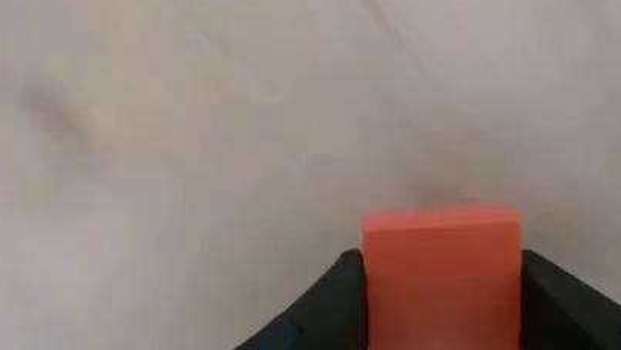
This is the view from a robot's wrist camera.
Q1. Which of the red-orange block seen at (442, 284) and point (545, 68) is at the front, depth-wise?
A: point (545, 68)
B: the red-orange block seen at (442, 284)
A1. B

Q2. In this picture, how far from the camera is point (29, 349)?
A: 0.04 m
B: 0.08 m
C: 0.14 m
A2. C

Q3. Which is further into the scene, point (568, 301) or point (325, 178)?
A: point (325, 178)
B: point (568, 301)
A3. A

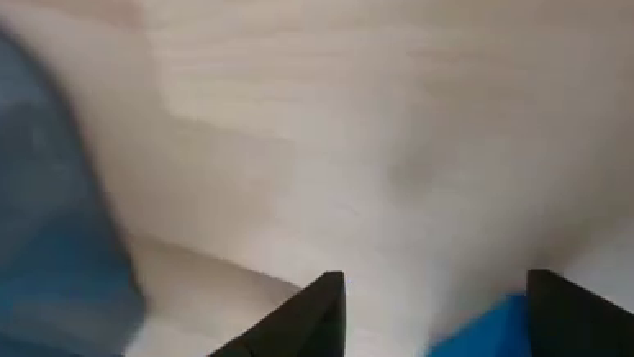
Q4. Which of point (27, 347) and point (475, 313) is at the front, depth-wise?
A: point (475, 313)
B: point (27, 347)
A4. A

Q5. In this picture, how far from the camera is point (500, 36)?
A: 0.16 m
B: 0.63 m
C: 0.31 m
D: 0.08 m
A5. D

Q6. Which is further into the scene, point (361, 125) or point (482, 9)?
A: point (482, 9)
B: point (361, 125)
A6. B

